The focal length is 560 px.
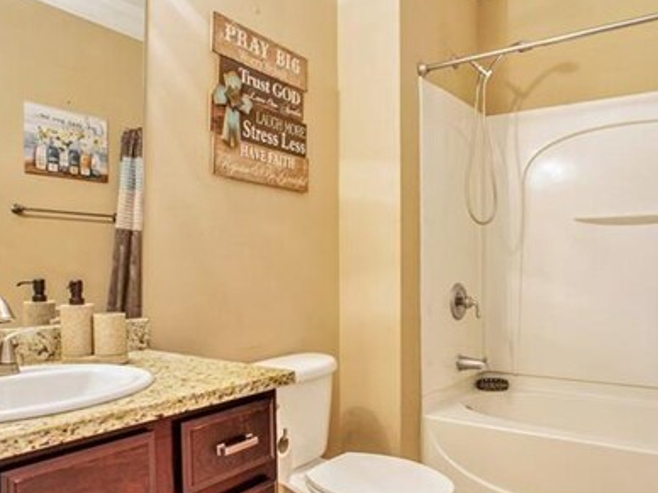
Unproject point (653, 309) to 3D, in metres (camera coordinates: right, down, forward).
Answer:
(1.50, 0.29, 2.48)

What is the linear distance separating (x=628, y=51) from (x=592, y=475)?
193cm

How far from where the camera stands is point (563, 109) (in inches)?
108

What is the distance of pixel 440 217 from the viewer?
8.20 ft

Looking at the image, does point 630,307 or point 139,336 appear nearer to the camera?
point 139,336

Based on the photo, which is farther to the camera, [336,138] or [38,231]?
[336,138]

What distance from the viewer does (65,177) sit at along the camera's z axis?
146cm

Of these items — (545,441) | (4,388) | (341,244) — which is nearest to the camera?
(4,388)

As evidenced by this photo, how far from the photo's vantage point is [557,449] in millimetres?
2001

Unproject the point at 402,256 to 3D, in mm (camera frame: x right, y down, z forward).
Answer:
(299, 42, 2222)

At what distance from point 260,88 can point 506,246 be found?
1.56 metres

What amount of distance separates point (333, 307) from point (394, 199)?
518 millimetres

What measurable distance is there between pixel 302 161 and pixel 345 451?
1216 mm

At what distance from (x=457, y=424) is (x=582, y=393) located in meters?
0.79

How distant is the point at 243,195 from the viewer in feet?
6.40

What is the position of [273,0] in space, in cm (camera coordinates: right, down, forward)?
(-20, -90, 212)

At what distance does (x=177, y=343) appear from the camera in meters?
1.70

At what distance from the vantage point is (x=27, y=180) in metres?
1.38

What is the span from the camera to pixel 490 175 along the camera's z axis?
9.53ft

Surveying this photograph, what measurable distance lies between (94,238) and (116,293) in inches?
6.4

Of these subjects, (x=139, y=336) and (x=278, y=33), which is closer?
(x=139, y=336)

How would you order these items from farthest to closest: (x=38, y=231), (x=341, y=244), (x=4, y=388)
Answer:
(x=341, y=244)
(x=38, y=231)
(x=4, y=388)

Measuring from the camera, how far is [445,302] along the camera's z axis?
251 cm
